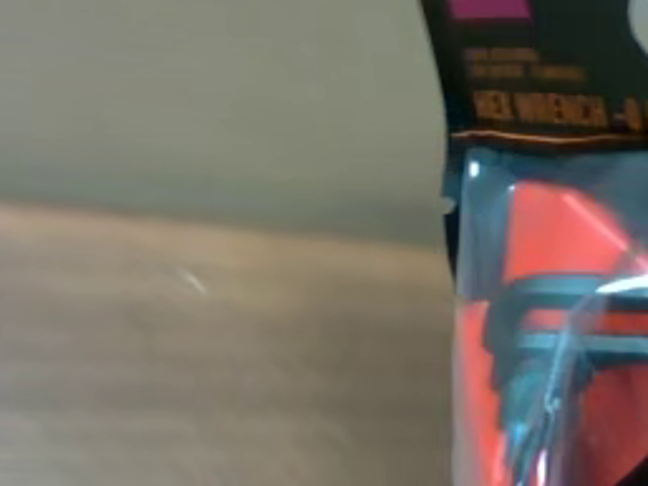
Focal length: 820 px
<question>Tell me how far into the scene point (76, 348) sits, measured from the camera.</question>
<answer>It's 35.1cm away.</answer>
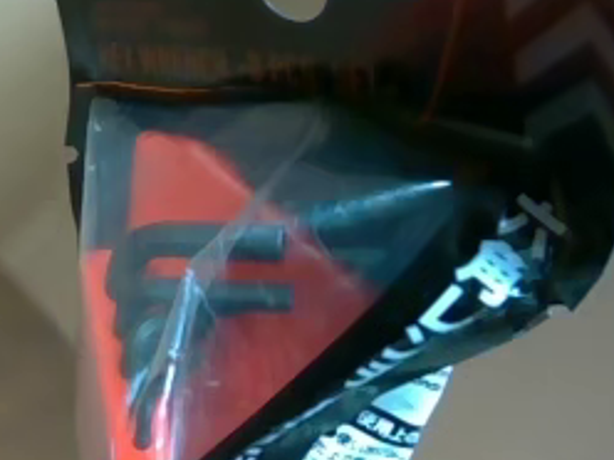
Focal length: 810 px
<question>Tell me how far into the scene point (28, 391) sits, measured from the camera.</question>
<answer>It's 82.9cm away.</answer>
